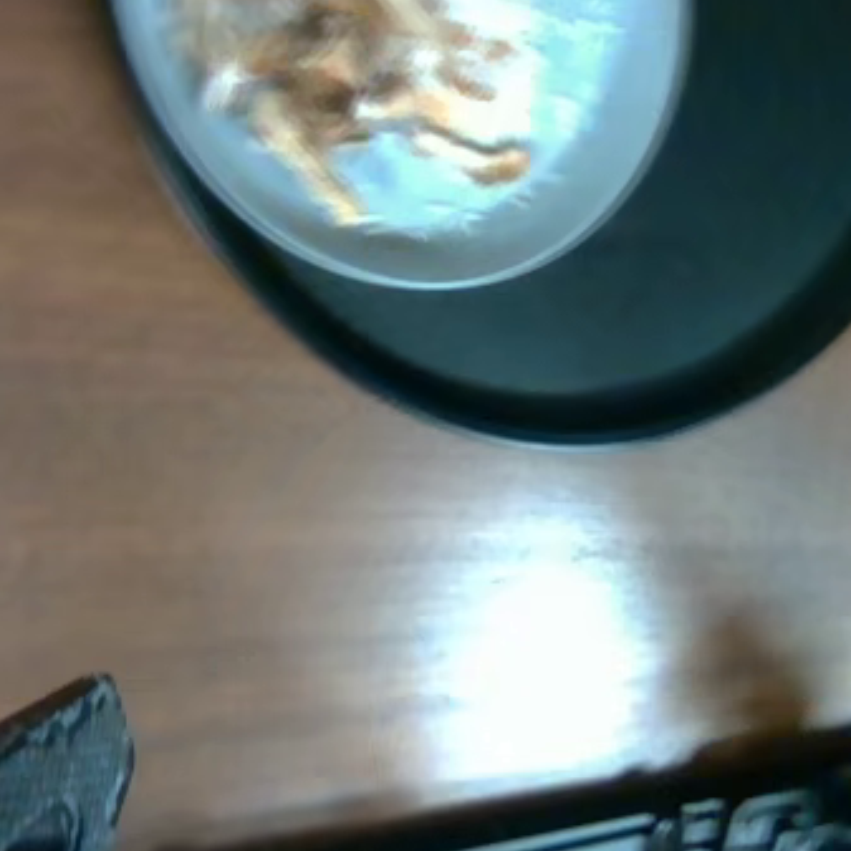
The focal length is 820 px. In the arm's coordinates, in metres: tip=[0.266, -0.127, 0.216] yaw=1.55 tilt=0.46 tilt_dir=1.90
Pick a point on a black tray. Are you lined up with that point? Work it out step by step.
Black tray: pixel (594, 352)
Where the gripper would land: (266, 346)
Gap right in the picture ≈ 0.132 m
Gap up in the picture ≈ -0.013 m
Picture right, in the arm's axes = (cos(yaw), sin(yaw)) = (cos(1.55), sin(1.55)) = (0.021, 1.000)
Picture up, in the arm's axes = (-sin(yaw), cos(yaw)) = (-1.000, 0.021)
Move = gap right × picture right + gap up × picture up = 0.132 × (0.021, 1.000) + (-0.013) × (-1.000, 0.021) = (0.016, 0.132) m
Goal = tip + move = (0.266, -0.127) + (0.016, 0.132) = (0.282, 0.005) m
Distance to move = √(0.016² + 0.132²) = 0.133 m
Lined up (within 0.02 m)? 0.133 ≥ 0.02, so no
